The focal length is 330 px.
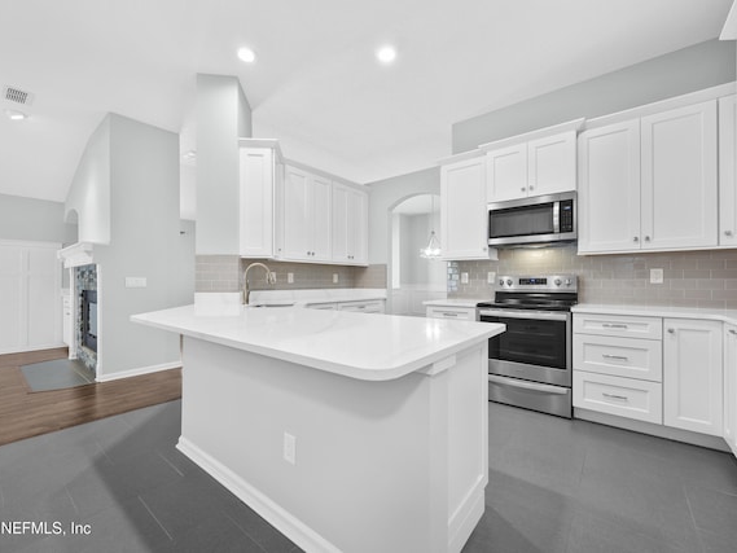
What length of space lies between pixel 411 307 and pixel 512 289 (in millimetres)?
4529

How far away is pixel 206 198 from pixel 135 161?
1636mm

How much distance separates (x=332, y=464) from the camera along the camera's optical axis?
1271 mm

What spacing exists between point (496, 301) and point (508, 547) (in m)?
2.41

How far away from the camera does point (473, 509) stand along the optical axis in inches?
57.3

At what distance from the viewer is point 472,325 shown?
63.0 inches

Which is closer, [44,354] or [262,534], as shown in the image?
[262,534]

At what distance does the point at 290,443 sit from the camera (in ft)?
4.67

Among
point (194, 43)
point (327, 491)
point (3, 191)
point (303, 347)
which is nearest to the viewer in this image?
point (303, 347)

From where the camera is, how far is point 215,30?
96.2 inches

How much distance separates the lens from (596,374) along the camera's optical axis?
8.51 ft

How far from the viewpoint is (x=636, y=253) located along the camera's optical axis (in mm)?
2820

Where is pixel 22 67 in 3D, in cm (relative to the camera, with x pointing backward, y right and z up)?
(-289, -304, 183)

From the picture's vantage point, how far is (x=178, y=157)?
13.9 feet

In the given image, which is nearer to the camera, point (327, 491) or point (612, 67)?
point (327, 491)

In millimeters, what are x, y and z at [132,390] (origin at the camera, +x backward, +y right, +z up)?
(-3364, -2402, -1160)

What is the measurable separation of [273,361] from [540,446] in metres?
1.92

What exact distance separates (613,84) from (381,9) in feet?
7.21

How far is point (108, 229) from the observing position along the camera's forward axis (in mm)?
3688

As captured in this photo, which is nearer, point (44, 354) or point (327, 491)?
point (327, 491)

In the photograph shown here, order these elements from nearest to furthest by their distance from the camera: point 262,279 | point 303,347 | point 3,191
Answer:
point 303,347
point 262,279
point 3,191

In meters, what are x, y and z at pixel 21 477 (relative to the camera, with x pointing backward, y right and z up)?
(-1.88, -1.99, -1.15)

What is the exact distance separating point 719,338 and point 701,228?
80 cm
